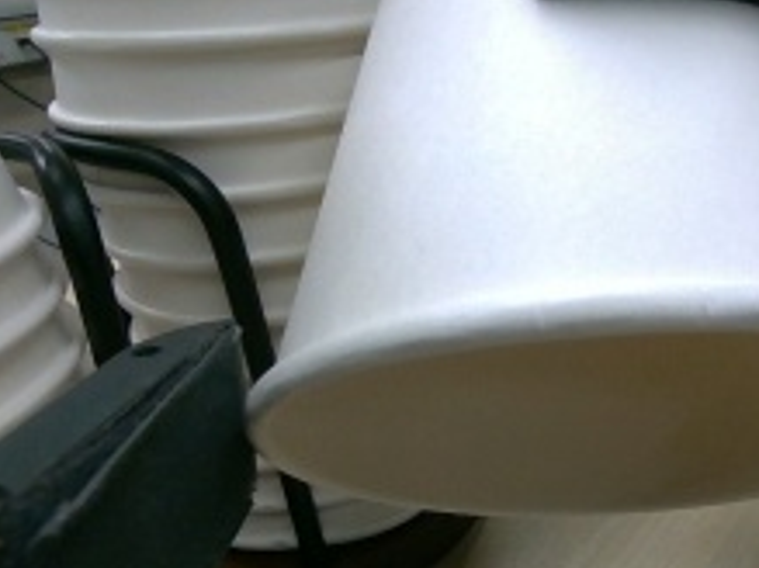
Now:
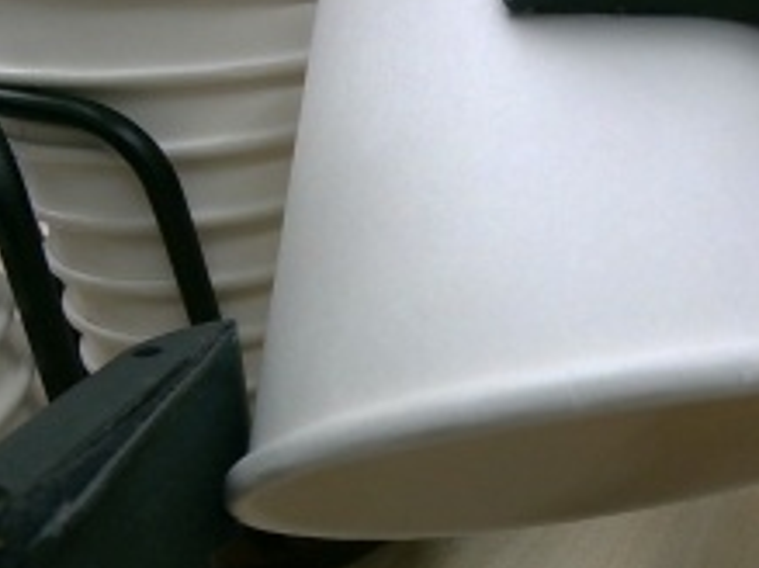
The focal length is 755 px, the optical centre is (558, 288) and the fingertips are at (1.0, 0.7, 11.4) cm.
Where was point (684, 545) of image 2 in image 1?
out of view
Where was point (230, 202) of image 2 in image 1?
[283, 243]
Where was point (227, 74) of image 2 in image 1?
[283, 123]
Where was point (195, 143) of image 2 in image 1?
[253, 188]
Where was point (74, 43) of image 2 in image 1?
[147, 97]
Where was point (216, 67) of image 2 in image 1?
[274, 117]
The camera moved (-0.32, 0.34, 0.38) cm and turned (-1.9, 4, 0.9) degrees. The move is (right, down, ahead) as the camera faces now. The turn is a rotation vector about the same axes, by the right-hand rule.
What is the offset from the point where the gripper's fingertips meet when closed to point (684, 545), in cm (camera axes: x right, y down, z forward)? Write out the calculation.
In image 1: out of view, so can't triangulate
Depth by eye ~ 21.0 cm
Right of the camera = (x - centre x) * depth / focal length = (684 - 558) * 21.0 / 755 = 3.5 cm
Down from the camera = (y - centre y) * depth / focal length = (545 - 288) * 21.0 / 755 = 7.1 cm
From the fingertips = (right, down, depth) - fingertips = (3.5, 7.1, 21.0) - (1.0, 0.7, 11.4) = (2.5, 6.4, 9.6) cm
Between the fingers? no
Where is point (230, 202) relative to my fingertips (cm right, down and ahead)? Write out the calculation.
In image 1: (283, 243)
Lens distortion: small
Without the rotation = (283, 243) rotated by (1.9, -4, -0.9) degrees = (220, 221)
Shift in y = 221 - 202 = 19 px
Pixels from centre = 221 - 288 = -67 px
Depth = (focal length * move down - pixels from centre * move ahead) / shift = (755 * 0.34 - (-67) * 0.38) / 19 = (256.7 - (-25.46)) / 19 = 282.16 / 19 = 14.9 cm
Right of the camera = (x - centre x) * depth / focal length = (230 - 558) * 14.9 / 755 = -6.5 cm
Down from the camera = (y - centre y) * depth / focal length = (202 - 288) * 14.9 / 755 = -1.7 cm
From the fingertips = (right, down, depth) - fingertips = (-6.5, -1.7, 14.9) - (1.0, 0.7, 11.4) = (-7.5, -2.4, 3.5) cm
Between the fingers? no
